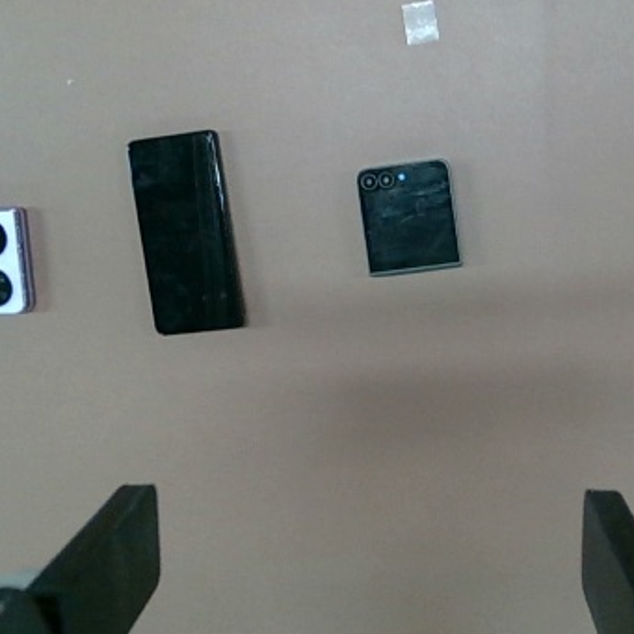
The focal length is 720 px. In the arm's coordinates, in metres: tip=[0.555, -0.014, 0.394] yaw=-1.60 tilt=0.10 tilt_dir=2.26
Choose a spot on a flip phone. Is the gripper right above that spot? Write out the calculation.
Flip phone: pixel (409, 218)
Spot straight below the gripper: (442, 236)
Error right in the picture ≈ -0.024 m
Error up in the picture ≈ 0.014 m
Picture right, in the arm's axes = (cos(yaw), sin(yaw)) = (cos(-1.60), sin(-1.60)) = (-0.029, -1.000)
Picture up, in the arm's axes = (-sin(yaw), cos(yaw)) = (1.000, -0.029)
Move = error right * picture right + error up * picture up = -0.024 * (-0.029, -1.000) + 0.014 * (1.000, -0.029) = (0.015, 0.024) m
Target = tip + move = (0.555, -0.014) + (0.015, 0.024) = (0.570, 0.010) m
Length of the move = sqrt(0.015^2 + 0.024^2) = 0.028 m
Lined up (within 0.02 m)? 0.028 >= 0.02, so no
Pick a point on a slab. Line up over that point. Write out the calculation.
Slab: pixel (184, 235)
Spot straight below the gripper: (442, 236)
Error right in the picture ≈ -0.201 m
Error up in the picture ≈ 0.003 m
Picture right, in the arm's axes = (cos(yaw), sin(yaw)) = (cos(-1.60), sin(-1.60)) = (-0.029, -1.000)
Picture up, in the arm's axes = (-sin(yaw), cos(yaw)) = (1.000, -0.029)
Move = error right * picture right + error up * picture up = -0.201 * (-0.029, -1.000) + 0.003 * (1.000, -0.029) = (0.009, 0.201) m
Target = tip + move = (0.555, -0.014) + (0.009, 0.201) = (0.564, 0.187) m
Length of the move = sqrt(0.009^2 + 0.201^2) = 0.201 m
Already lined up (within 0.02 m)? 0.201 >= 0.02, so no
